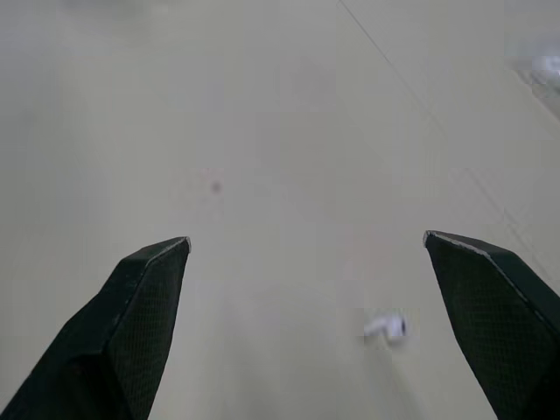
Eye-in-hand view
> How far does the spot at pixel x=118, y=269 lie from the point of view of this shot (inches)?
2.9 in
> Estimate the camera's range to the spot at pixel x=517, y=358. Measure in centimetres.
6.3 cm
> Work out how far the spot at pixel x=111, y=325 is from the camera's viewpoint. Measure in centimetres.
5.9 cm
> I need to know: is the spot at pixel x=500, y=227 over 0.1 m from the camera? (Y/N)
Y
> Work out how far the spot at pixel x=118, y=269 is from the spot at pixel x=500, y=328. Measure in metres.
0.080 m
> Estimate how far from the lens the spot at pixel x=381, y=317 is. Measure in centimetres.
20.3 cm
